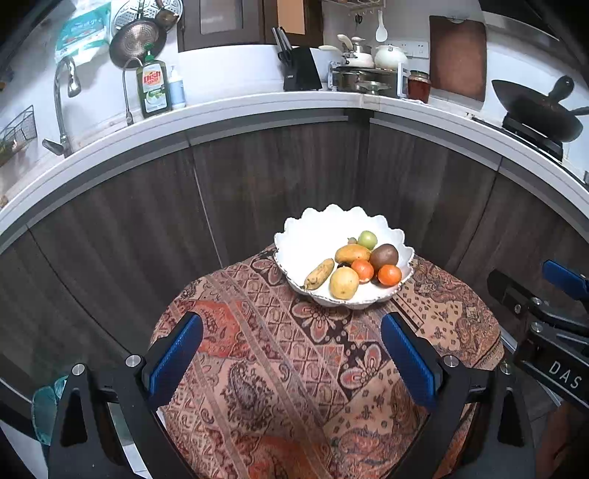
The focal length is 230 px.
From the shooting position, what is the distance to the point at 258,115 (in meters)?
0.396

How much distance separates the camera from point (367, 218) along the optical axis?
0.523m

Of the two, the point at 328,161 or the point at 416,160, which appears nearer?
the point at 416,160

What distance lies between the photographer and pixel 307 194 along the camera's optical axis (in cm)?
58.9

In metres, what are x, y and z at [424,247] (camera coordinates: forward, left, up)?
(0.518, -0.342, 0.007)

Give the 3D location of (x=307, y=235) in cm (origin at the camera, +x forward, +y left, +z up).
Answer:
(51.3, -3.5, 3.2)

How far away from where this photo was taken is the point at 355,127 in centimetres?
54.2

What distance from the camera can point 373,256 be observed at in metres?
0.439

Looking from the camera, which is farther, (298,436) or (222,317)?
(222,317)

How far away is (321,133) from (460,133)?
1.070ft

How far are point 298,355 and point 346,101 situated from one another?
1.826 ft

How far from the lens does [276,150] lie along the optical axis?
46.6 centimetres

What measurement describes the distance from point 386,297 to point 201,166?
416 millimetres

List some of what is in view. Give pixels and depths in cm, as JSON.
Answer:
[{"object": "fruits", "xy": [359, 264], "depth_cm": 42.8}, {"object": "white bowl", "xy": [387, 235], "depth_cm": 48.7}]

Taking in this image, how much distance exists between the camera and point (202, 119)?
328 millimetres

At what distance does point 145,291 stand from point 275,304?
331mm

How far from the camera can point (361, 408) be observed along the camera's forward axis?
26.2cm

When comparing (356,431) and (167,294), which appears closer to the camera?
(356,431)
